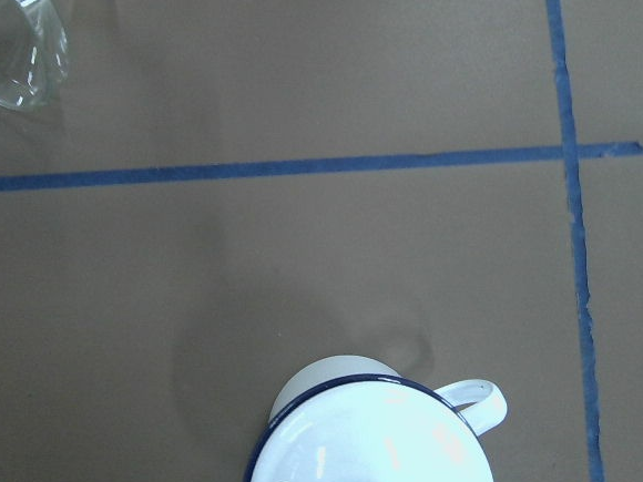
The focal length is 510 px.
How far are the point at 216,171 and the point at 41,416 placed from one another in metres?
0.19

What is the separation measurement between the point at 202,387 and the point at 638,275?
29.4 cm

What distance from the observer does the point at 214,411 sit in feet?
1.06

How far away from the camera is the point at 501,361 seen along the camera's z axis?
0.34 m

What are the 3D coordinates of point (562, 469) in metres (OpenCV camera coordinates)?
(0.156, 0.148, 0.334)

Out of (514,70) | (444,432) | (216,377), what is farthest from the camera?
(514,70)

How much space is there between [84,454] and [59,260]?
0.12 metres

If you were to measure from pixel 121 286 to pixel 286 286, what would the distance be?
0.10 m

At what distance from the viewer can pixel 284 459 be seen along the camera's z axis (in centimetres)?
22.0

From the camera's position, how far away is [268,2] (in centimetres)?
34.2

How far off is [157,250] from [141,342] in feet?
0.20

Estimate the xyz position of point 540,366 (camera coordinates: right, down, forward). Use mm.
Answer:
(143, 82, 338)

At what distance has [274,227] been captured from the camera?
0.33m

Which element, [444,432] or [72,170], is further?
[72,170]

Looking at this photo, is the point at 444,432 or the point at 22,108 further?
the point at 22,108

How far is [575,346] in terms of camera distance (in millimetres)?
340

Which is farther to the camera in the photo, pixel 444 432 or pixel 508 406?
pixel 508 406

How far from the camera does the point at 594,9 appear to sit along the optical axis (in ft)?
1.17

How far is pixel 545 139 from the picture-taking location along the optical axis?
34.7 cm

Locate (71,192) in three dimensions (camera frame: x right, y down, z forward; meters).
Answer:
(-0.160, -0.031, 0.326)

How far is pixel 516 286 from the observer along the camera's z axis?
340 mm

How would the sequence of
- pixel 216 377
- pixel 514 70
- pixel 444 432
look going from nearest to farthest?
pixel 444 432 → pixel 216 377 → pixel 514 70

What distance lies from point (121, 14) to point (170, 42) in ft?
0.12
